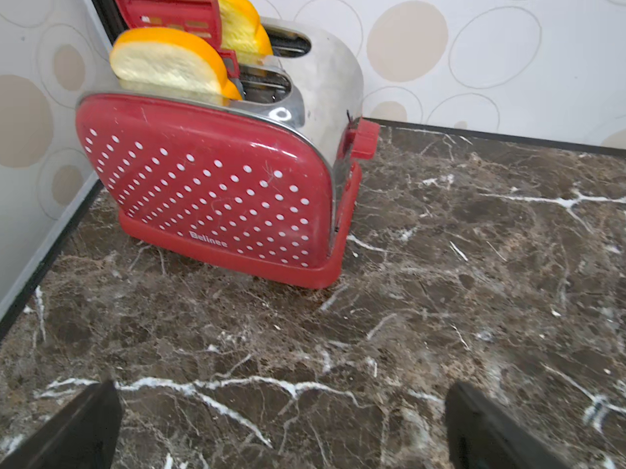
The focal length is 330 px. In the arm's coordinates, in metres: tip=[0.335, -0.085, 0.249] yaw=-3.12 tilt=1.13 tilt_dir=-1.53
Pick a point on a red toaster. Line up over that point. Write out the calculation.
Red toaster: at (231, 181)
Going straight down, the gripper lands at: (290, 457)
Error right in the image ≈ -0.041 m
Error up in the image ≈ 0.165 m
Image right, in the arm's axes = (cos(yaw), sin(yaw)) = (cos(-3.12), sin(-3.12)) = (-1.000, -0.022)
Image up, in the arm's axes = (-sin(yaw), cos(yaw)) = (0.022, -1.000)
Move = error right * image right + error up * image up = -0.041 * (-1.000, -0.022) + 0.165 * (0.022, -1.000) = (0.045, -0.164) m
New position = tip + move = (0.335, -0.085) + (0.045, -0.164) = (0.380, -0.249) m
Distance to move = sqrt(0.045^2 + (-0.164)^2) = 0.170 m
Lined up before the move (within 0.02 m)? 0.170 >= 0.02, so no
